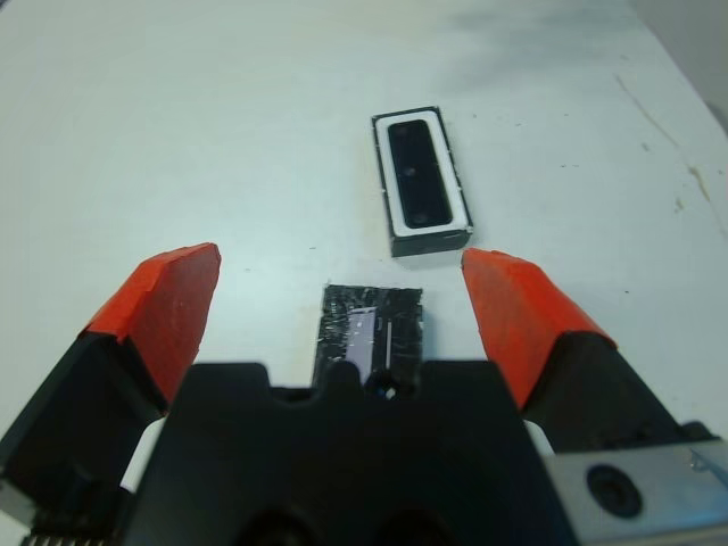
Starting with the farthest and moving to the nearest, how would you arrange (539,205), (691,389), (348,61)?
(348,61), (539,205), (691,389)

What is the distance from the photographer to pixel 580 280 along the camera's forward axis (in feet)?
0.654

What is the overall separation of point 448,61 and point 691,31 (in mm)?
203

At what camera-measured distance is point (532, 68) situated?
28.0 centimetres

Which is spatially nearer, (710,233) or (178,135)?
(710,233)

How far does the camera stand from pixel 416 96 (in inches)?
10.98

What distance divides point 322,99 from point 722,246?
11.45 inches

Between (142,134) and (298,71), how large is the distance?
0.142m

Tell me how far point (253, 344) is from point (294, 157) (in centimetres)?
14.5

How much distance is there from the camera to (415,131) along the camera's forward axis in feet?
0.753

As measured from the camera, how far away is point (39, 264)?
22.8cm

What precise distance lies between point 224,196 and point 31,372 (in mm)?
158

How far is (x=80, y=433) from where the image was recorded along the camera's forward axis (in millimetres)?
63

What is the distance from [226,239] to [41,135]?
20.7 centimetres

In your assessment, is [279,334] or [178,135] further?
[178,135]

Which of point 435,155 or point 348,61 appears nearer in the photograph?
point 435,155

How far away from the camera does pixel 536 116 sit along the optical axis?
0.258m

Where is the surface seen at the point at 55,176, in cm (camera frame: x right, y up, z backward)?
(-22.3, 8.5, -26.1)

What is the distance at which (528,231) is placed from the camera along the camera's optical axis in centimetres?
21.7

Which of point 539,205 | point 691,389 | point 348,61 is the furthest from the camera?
point 348,61

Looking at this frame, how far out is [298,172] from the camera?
25.2cm

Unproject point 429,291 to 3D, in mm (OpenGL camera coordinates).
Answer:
(52, -3, -206)

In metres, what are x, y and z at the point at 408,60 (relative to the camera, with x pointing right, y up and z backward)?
(0.057, 0.198, -0.299)
